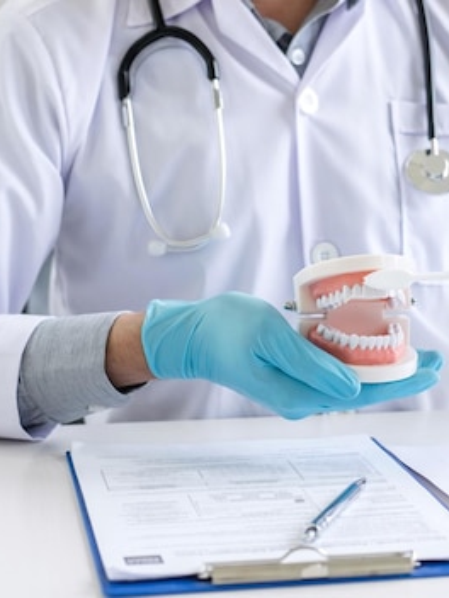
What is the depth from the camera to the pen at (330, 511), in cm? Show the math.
Opposite edges: (364, 477), (303, 542)
True span across the line of sight ≈ 6.2 cm
Apparent span = √((364 − 303)² + (542 − 477)²) = 89 px
Focal length ≈ 1360 px
Depth = focal length × true span ÷ apparent span = 1360 × 6.2 ÷ 89 = 94.7 cm
